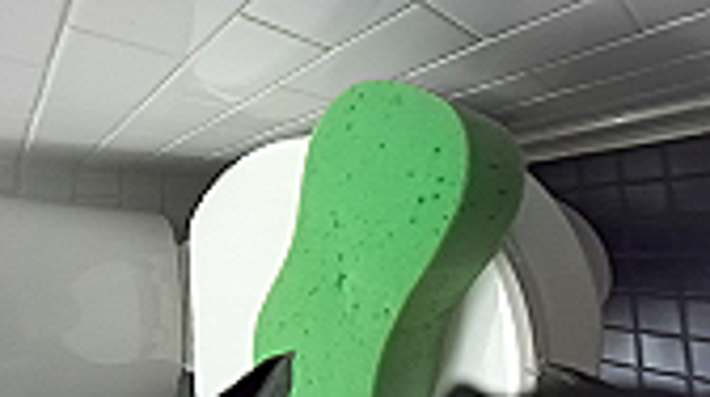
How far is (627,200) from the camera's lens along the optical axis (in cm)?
53.8

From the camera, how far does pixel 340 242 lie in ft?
0.70

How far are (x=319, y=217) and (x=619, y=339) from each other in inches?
22.01

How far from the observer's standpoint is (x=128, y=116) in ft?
1.34

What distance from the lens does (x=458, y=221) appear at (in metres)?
0.17

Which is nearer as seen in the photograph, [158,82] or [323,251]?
[323,251]

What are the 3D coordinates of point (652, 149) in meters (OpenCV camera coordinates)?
(0.434, -0.073, 0.517)

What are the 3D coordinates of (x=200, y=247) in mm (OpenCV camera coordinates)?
(-194, 61, 495)

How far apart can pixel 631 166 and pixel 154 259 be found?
28.86 inches

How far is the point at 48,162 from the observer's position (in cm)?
60.3

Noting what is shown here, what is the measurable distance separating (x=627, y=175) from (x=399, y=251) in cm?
53.1

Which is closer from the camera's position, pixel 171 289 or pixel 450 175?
pixel 450 175

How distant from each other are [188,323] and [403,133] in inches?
21.32

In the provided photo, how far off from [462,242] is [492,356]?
80 millimetres

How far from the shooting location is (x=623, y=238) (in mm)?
540

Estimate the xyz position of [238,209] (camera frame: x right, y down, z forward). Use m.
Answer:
(-0.123, 0.008, 0.428)

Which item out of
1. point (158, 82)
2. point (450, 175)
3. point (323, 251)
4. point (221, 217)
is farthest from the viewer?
point (221, 217)

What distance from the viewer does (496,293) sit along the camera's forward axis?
20.8 centimetres

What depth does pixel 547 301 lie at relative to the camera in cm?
21.8

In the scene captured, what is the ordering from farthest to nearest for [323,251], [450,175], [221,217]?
[221,217], [323,251], [450,175]

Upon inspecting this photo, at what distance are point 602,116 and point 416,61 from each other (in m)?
0.29

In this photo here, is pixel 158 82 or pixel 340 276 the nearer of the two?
pixel 340 276

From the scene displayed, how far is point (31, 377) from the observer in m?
0.46
